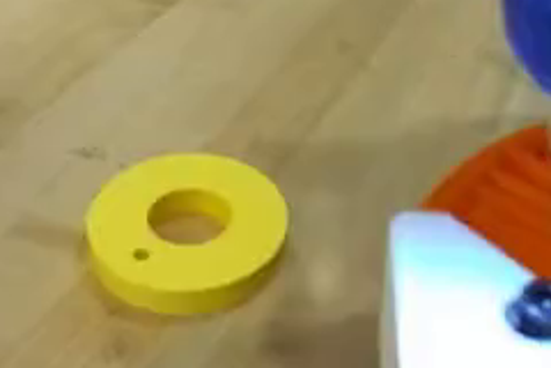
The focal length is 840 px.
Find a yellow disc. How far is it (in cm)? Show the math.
Location: (166, 277)
Opposite edges: (88, 234), (283, 234)
Apparent size = 283 - 88 = 195 px
Real size ~ 8.4 cm
Distance from the camera = focal length * real size / apparent size = 840 * 8.4 / 195 = 36.2 cm
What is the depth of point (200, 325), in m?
0.35
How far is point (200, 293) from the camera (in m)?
0.34
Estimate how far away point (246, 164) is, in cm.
43.5
